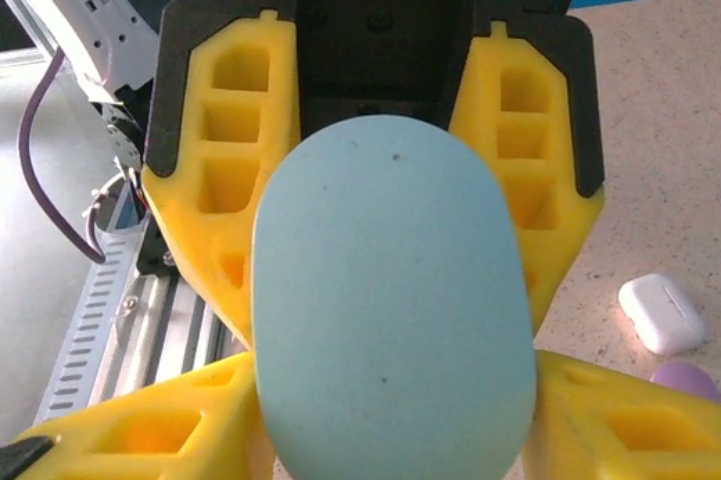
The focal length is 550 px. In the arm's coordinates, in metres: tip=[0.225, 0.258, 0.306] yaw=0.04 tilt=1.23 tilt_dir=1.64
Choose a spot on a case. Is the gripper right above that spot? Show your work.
Case: at (391, 297)
Spot straight below the gripper: (398, 379)
Error right in the image ~ 0.002 m
Error up in the image ~ 0.001 m
Image right, in the arm's axes = (cos(yaw), sin(yaw)) = (cos(0.04), sin(0.04)) = (0.999, 0.040)
Image up, in the arm's axes = (-sin(yaw), cos(yaw)) = (-0.040, 0.999)
Move = error right * image right + error up * image up = 0.002 * (0.999, 0.040) + 0.001 * (-0.040, 0.999) = (0.002, 0.001) m
New position = tip + move = (0.225, 0.258) + (0.002, 0.001) = (0.227, 0.259) m
Distance to move = sqrt(0.002**2 + 0.001**2) = 0.002 m
Lined up (within 0.02 m)? 0.002 < 0.02, so yes
